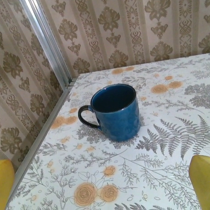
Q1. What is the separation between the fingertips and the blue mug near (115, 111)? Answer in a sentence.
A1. The blue mug near (115, 111) is located 20.8 centimetres from the end effector's fingertips.

